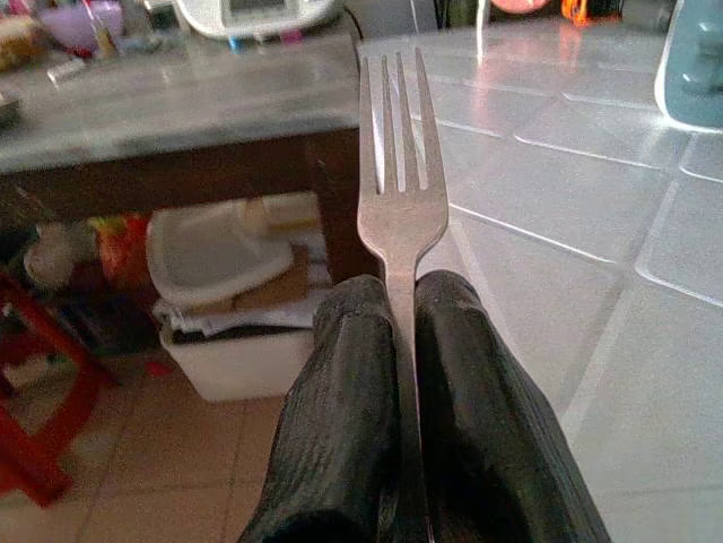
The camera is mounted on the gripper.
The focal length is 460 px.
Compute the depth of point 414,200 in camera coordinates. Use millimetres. 119 millimetres
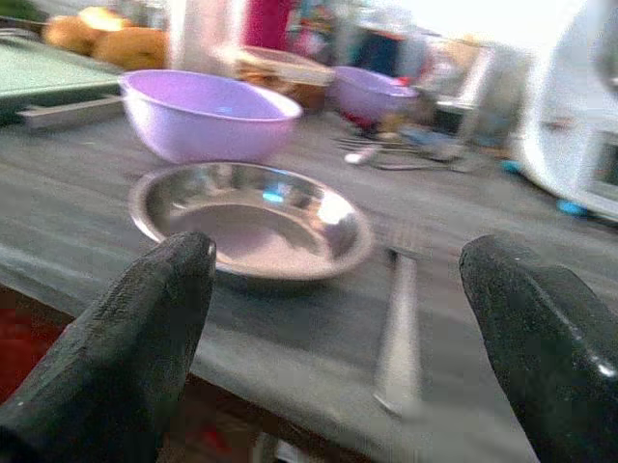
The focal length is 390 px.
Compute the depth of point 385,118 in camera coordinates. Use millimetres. 558 millimetres
